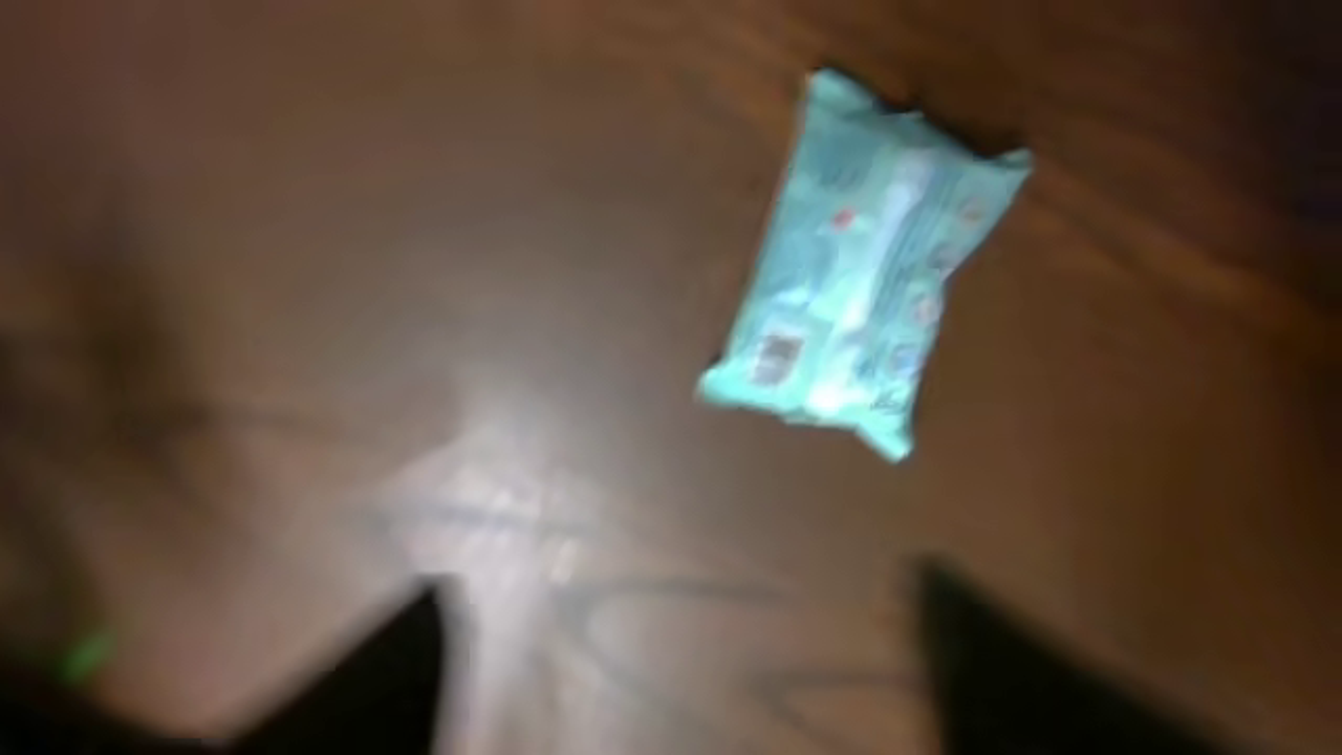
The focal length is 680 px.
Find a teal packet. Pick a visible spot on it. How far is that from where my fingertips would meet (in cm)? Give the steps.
Where the fingertips would meet: at (663, 624), depth ~ 9.5 cm
Teal packet: at (892, 202), depth ~ 26.1 cm
Ahead = object depth - fingertip depth = 26.1 - 9.5 = 16.6 cm
Right of the fingertips ~ 8.8 cm
Down from the fingertips ~ -10.1 cm
Total distance = sqrt(ahead**2 + right**2 + down**2) = sqrt(16.6**2 + 8.8**2 + (-10.1)**2) = 21.3 cm
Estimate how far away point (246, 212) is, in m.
0.277
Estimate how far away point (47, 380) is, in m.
0.297
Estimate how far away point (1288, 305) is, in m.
0.265
